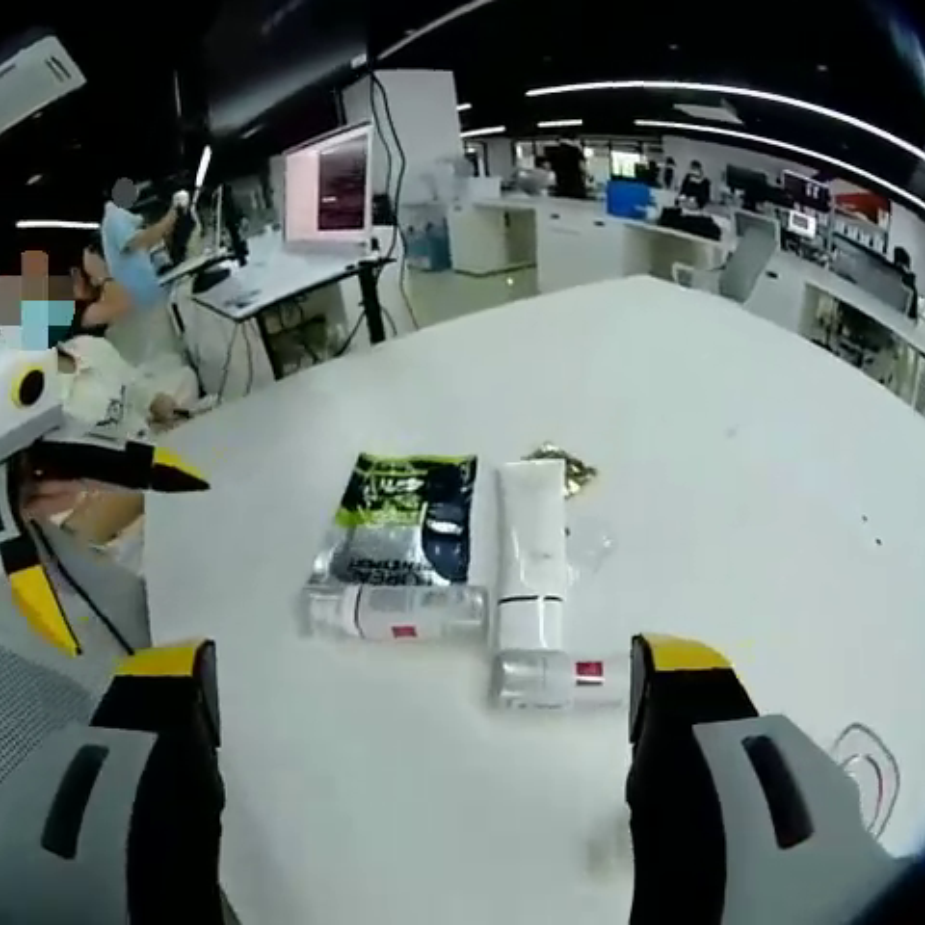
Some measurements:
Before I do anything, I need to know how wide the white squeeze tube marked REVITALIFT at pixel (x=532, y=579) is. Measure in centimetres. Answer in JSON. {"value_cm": 4.4}
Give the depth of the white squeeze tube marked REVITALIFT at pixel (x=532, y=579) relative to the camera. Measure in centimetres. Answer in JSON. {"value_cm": 24.7}
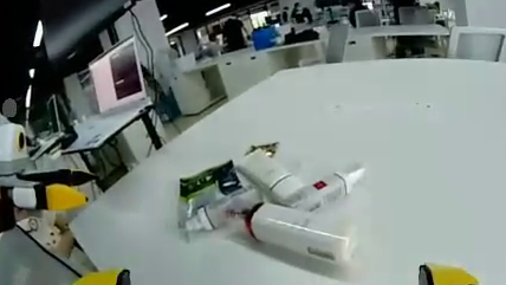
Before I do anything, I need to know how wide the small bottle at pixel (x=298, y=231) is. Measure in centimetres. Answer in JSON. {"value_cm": 4.4}
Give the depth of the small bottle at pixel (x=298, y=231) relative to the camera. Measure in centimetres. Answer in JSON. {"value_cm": 25.6}
